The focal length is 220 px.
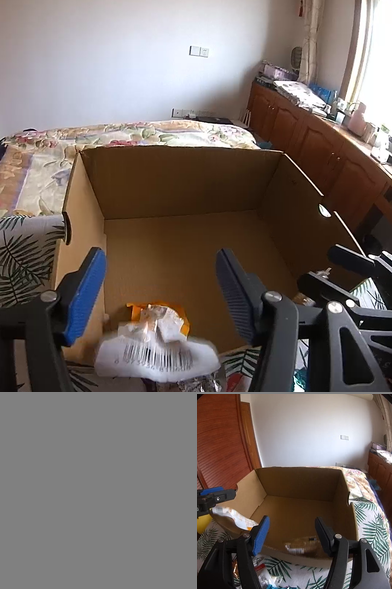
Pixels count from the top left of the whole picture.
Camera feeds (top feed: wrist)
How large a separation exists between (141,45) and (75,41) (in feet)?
1.728

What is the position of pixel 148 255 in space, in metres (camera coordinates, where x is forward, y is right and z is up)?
(0.291, -0.063, -0.081)

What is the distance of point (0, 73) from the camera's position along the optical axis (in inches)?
42.47

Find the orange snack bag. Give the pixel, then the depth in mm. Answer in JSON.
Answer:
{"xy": [158, 339], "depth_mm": 118}

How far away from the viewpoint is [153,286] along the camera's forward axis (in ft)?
0.848

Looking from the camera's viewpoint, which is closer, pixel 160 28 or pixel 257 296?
pixel 257 296

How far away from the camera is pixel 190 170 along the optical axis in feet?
0.996

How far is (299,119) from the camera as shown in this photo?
1478 millimetres

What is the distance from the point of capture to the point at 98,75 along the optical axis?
1475mm

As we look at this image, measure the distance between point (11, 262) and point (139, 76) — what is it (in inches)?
69.36

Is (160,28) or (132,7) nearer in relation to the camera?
(132,7)

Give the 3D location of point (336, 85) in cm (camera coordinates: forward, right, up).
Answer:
(142.3, 120.5, 88.3)

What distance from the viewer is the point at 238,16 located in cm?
145.7

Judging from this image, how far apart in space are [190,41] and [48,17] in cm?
116.5

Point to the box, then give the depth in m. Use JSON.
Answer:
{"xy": [182, 178], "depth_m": 0.309}

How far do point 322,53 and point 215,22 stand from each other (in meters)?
0.966

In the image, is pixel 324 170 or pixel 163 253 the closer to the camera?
pixel 163 253

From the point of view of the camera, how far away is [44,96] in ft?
4.580

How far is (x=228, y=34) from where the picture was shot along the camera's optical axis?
5.119 feet
